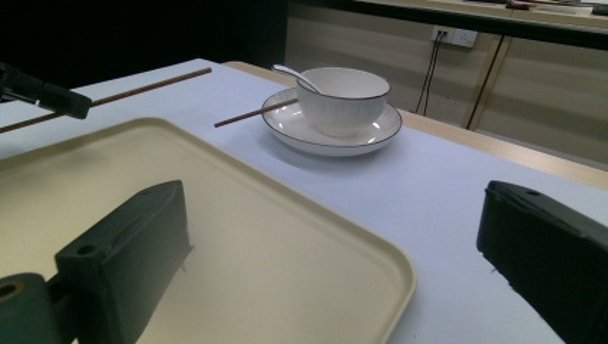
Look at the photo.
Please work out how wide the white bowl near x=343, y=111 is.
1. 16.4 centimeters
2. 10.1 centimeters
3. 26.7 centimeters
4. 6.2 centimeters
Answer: 2.
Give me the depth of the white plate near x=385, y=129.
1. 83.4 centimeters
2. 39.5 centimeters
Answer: 2.
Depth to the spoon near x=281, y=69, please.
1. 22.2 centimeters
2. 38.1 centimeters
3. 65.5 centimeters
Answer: 2.
